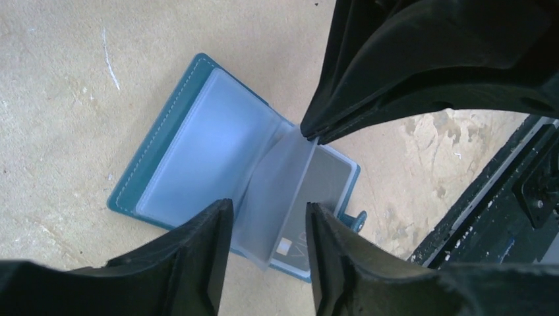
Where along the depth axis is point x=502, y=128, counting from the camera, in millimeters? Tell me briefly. The z-distance from the camera to point x=502, y=128 is 343 millimeters.
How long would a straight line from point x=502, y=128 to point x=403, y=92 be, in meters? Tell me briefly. Point x=403, y=92 lies at a distance from point x=502, y=128 of about 0.327 meters.
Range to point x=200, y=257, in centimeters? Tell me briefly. In this image, the depth of point x=200, y=257 is roughly 9.1 centimeters.
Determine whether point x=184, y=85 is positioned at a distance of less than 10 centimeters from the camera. No.
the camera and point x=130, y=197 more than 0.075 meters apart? Yes.
